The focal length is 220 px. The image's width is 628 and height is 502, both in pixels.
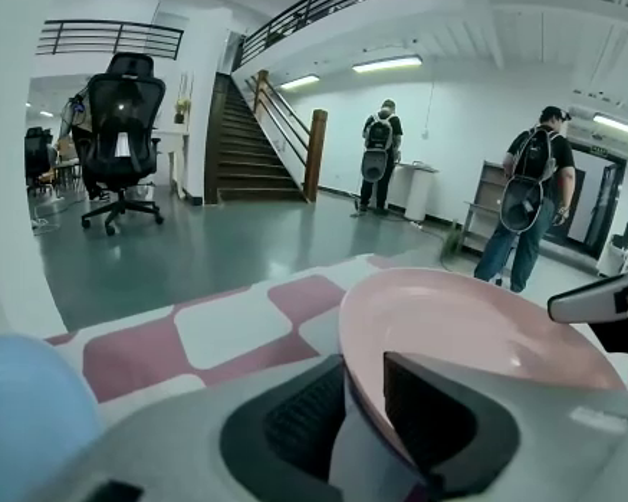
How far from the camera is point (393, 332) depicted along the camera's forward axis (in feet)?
0.60

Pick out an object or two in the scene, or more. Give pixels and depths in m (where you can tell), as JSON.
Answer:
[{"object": "office chair", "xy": [119, 137]}, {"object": "staircase", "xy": [250, 153], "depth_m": 3.112}]

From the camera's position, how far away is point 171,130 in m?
2.09

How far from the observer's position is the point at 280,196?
9.476 feet

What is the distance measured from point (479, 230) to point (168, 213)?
3517mm

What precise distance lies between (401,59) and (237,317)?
139.44 inches

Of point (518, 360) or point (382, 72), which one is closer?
point (518, 360)

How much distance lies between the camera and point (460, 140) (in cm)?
236.3

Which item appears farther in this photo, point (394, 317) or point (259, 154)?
point (259, 154)

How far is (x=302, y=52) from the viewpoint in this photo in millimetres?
2911

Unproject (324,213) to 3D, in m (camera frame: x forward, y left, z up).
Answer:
(2.477, -0.110, 0.432)

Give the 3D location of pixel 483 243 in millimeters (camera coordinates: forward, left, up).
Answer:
(2307, -2216, 94)

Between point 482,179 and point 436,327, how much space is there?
119.48 inches

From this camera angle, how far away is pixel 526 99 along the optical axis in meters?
1.55

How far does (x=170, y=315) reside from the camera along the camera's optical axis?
7.34 inches

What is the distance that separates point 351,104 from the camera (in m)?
3.65

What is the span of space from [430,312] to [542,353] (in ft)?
0.43

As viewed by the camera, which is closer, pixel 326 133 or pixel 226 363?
pixel 226 363
